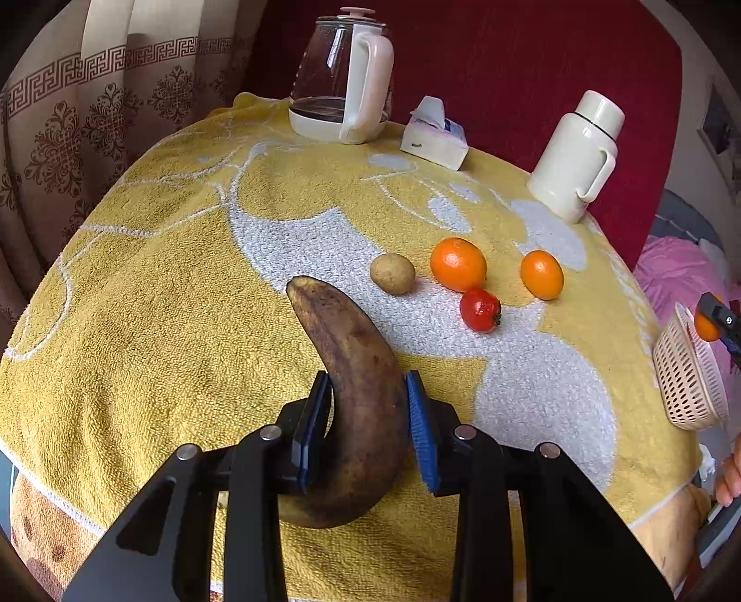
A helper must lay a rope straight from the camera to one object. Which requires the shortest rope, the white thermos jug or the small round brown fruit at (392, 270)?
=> the small round brown fruit
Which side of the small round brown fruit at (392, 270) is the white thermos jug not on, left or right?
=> left
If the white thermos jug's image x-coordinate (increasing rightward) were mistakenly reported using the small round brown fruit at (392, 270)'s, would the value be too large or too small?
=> too small
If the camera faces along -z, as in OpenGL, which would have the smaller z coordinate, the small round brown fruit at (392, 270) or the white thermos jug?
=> the white thermos jug
